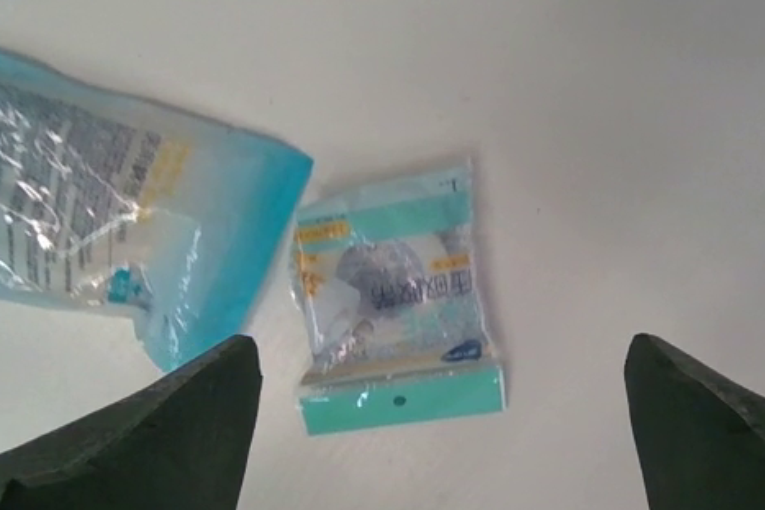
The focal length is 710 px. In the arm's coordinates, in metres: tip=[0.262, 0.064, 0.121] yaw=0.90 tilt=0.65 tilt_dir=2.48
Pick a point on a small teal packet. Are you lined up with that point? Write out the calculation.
Small teal packet: pixel (407, 366)
Going straight down, the gripper lands at: (443, 247)
Offset right in the picture ≈ -0.014 m
Offset up in the picture ≈ -0.047 m
Picture right, in the arm's axes = (cos(yaw), sin(yaw)) = (cos(0.90), sin(0.90)) = (0.622, 0.783)
Picture up, in the arm's axes = (-sin(yaw), cos(yaw)) = (-0.783, 0.622)
Move = offset right × picture right + offset up × picture up = -0.014 × (0.622, 0.783) + (-0.047) × (-0.783, 0.622) = (0.028, -0.040) m
Goal = tip + move = (0.262, 0.064) + (0.028, -0.040) = (0.290, 0.024) m
Distance to move = √(0.028² + (-0.040)²) = 0.049 m
Lined up (within 0.02 m)? 0.049 ≥ 0.02, so no
